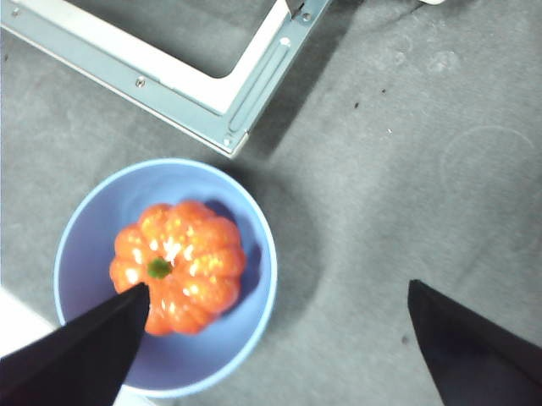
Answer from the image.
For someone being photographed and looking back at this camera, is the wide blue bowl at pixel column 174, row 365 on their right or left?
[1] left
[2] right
2
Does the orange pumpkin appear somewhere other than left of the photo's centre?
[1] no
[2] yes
1
